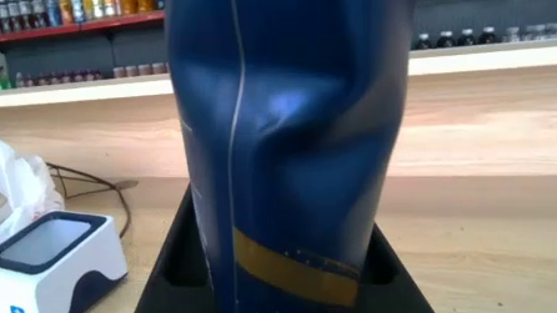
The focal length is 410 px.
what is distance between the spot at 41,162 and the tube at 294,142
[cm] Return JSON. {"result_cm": 61.4}
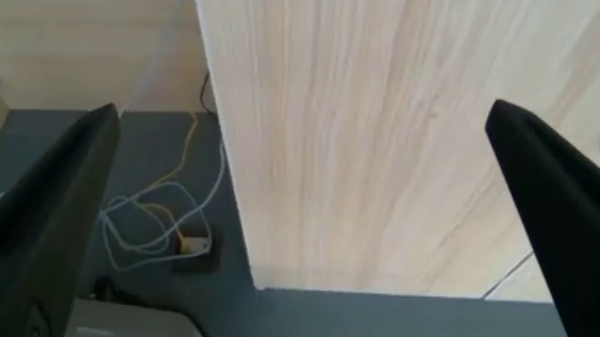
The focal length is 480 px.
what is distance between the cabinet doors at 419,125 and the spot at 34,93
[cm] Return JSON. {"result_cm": 118.0}
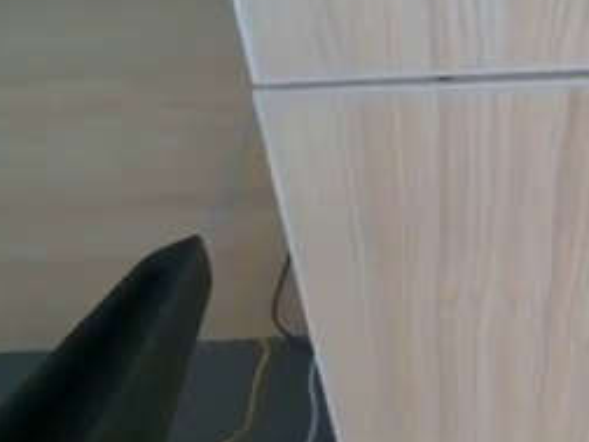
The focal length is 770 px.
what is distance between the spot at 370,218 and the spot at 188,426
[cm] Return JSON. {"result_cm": 80.7}
